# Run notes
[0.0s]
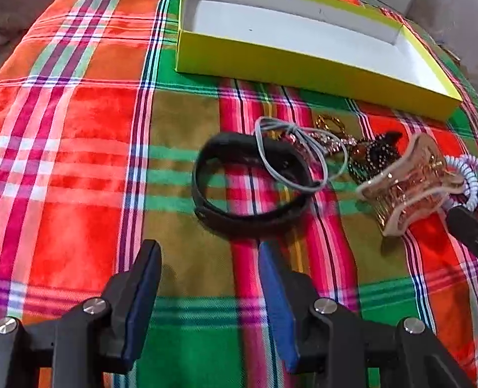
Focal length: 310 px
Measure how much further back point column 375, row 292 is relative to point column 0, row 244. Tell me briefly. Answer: Estimated 3.8 centimeters.
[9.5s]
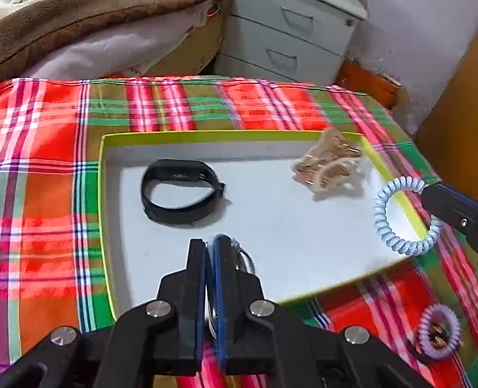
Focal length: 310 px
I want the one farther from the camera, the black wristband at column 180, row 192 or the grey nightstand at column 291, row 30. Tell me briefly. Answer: The grey nightstand lies farther out.
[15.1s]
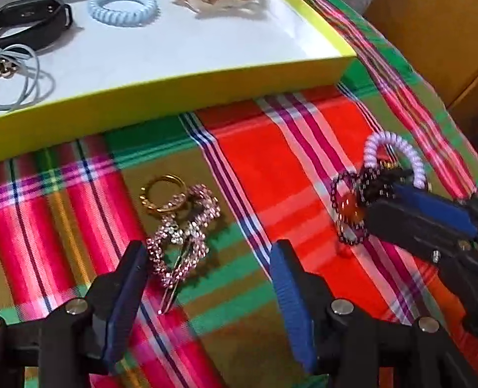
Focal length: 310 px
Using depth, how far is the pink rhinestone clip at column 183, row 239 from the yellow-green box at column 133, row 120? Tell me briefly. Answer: Just about 6.5 centimeters.
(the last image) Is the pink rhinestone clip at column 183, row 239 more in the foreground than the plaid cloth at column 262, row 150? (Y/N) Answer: Y
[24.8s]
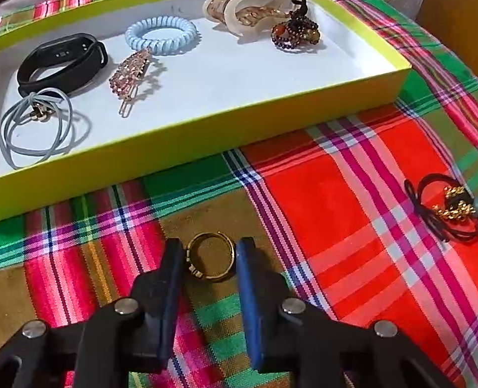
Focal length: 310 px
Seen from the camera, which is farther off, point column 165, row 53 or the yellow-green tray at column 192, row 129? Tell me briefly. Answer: I think point column 165, row 53.
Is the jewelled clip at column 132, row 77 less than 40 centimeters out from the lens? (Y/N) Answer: Y
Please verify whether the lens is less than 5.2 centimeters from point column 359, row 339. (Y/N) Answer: N
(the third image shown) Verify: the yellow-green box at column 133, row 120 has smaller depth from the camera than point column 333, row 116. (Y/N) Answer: Y
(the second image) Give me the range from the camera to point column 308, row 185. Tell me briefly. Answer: The camera is 29.3 centimeters from point column 308, row 185.
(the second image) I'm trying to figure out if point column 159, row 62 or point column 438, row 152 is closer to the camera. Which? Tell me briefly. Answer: The nearer one is point column 159, row 62.
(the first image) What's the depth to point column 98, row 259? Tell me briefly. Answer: 12.4 centimeters, roughly.
